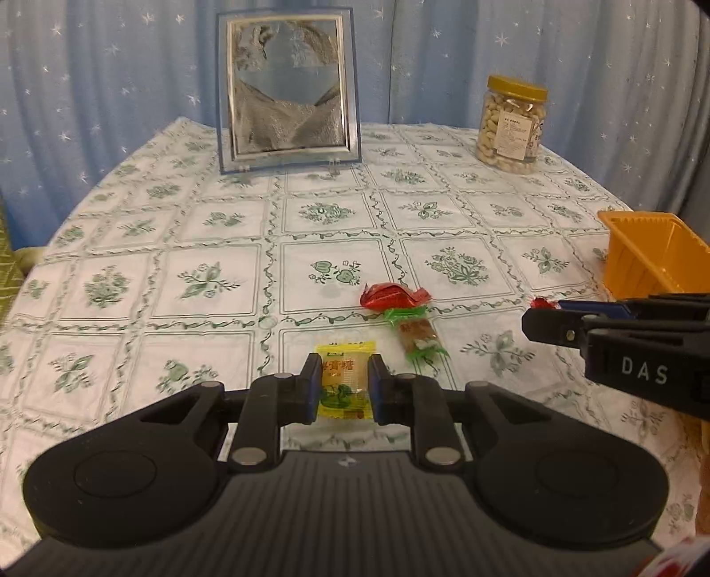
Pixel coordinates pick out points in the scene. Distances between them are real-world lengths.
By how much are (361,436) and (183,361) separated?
118mm

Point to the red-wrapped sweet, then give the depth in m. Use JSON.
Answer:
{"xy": [393, 296], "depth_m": 0.215}

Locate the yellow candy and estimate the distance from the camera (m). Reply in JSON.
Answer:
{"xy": [345, 381], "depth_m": 0.136}

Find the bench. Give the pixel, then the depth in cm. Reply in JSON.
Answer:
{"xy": [178, 249], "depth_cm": 26.8}

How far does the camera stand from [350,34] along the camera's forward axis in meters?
0.333

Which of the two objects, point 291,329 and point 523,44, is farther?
point 523,44

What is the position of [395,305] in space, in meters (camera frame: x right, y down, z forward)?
(0.032, 0.016, 0.214)

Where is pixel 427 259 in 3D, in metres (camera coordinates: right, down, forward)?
(0.067, -0.017, 0.269)

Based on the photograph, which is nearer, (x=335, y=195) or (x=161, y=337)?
(x=161, y=337)

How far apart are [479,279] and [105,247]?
35.1 centimetres

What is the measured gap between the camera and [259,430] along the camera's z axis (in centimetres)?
6.9

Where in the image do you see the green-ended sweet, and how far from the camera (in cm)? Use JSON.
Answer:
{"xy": [416, 334], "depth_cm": 19.7}

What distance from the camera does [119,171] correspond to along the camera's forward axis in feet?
1.335

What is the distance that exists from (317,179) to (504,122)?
0.281 m

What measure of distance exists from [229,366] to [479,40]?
0.746 m

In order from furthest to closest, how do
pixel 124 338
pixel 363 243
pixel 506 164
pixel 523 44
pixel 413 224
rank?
pixel 523 44 → pixel 506 164 → pixel 413 224 → pixel 363 243 → pixel 124 338

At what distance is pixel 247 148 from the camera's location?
358 millimetres

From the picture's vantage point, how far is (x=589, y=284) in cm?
25.2

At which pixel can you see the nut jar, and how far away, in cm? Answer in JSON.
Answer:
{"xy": [510, 124], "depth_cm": 39.0}

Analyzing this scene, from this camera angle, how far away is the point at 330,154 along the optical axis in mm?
381

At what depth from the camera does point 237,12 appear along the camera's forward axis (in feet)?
0.963

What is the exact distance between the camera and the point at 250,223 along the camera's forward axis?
0.984 ft
